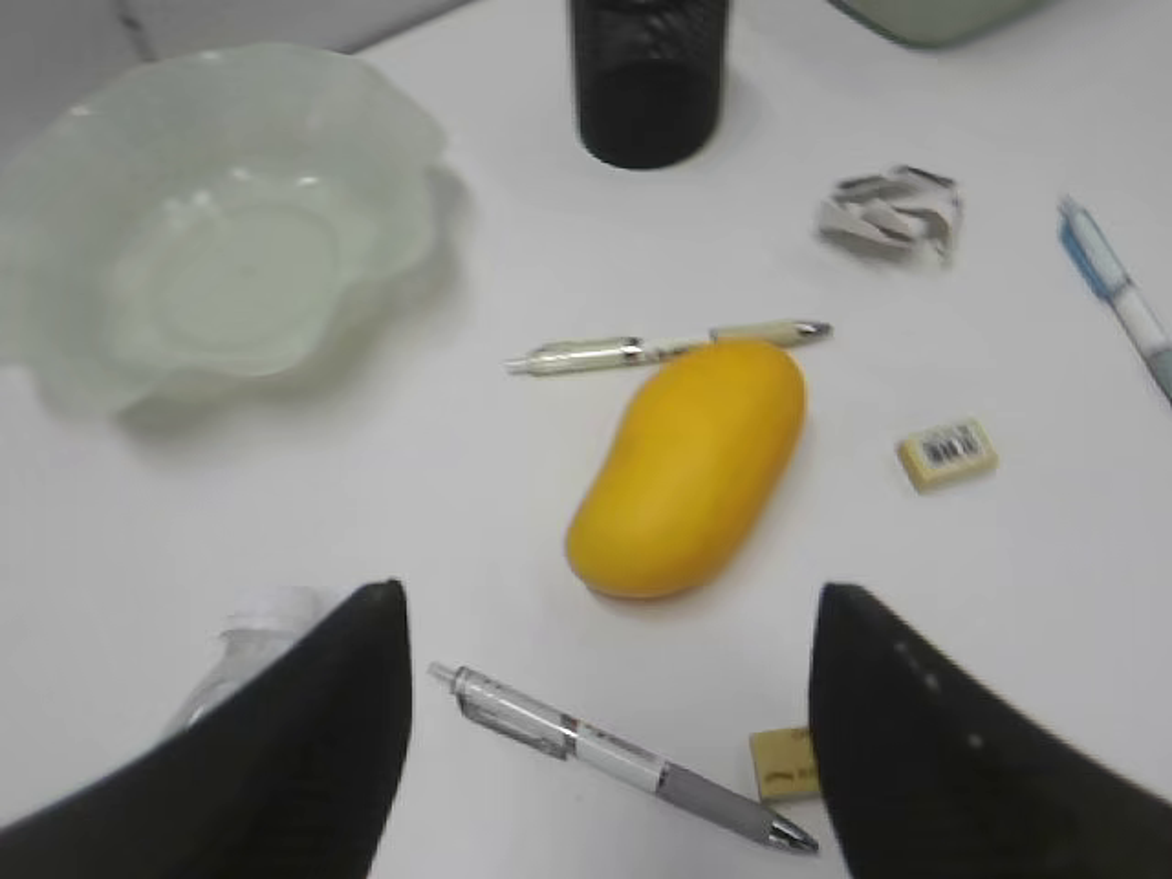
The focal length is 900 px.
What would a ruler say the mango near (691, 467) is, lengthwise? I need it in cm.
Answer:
11.1 cm
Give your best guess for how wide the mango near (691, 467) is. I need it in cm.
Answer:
6.4 cm
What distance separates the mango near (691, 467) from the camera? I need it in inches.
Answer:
12.7 in
